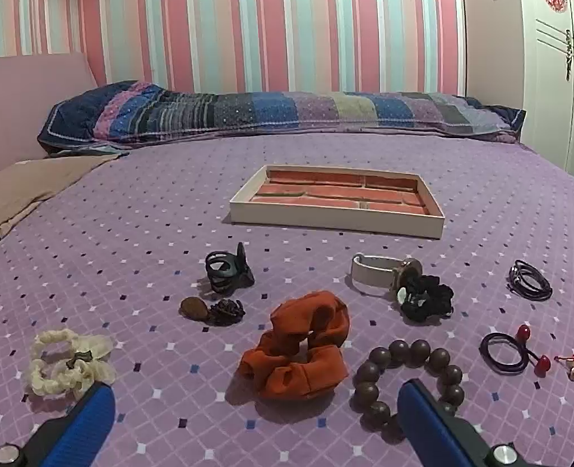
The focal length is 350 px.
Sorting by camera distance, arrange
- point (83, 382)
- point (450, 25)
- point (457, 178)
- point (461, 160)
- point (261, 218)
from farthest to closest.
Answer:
point (450, 25) > point (461, 160) > point (457, 178) > point (261, 218) > point (83, 382)

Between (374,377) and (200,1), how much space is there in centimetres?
205.0

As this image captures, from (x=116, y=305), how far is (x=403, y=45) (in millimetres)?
2072

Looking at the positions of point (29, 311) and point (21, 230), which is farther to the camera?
point (21, 230)

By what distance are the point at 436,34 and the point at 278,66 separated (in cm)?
101.0

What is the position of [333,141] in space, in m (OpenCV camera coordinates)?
(0.159, -0.313, 1.145)

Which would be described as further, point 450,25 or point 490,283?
point 450,25

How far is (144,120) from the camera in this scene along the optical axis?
1298 mm

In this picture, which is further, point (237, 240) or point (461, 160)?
point (461, 160)

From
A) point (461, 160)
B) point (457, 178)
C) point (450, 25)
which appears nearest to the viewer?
point (457, 178)

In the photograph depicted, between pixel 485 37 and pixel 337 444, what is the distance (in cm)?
215.6

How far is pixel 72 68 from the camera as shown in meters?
1.491

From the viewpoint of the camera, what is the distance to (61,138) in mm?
1226

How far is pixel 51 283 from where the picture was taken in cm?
38.0

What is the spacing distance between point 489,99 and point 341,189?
5.163ft

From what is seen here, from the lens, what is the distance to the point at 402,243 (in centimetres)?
47.2

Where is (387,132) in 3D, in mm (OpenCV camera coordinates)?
(412, -419, 1334)

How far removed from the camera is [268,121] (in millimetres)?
1299

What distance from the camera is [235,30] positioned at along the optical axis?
1.701 meters

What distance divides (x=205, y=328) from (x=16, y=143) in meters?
1.315

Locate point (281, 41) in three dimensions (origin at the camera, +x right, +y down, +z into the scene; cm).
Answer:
(-0.6, -109.1, 174.9)

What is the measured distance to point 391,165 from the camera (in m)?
0.874

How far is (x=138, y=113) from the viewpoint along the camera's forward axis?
1332mm
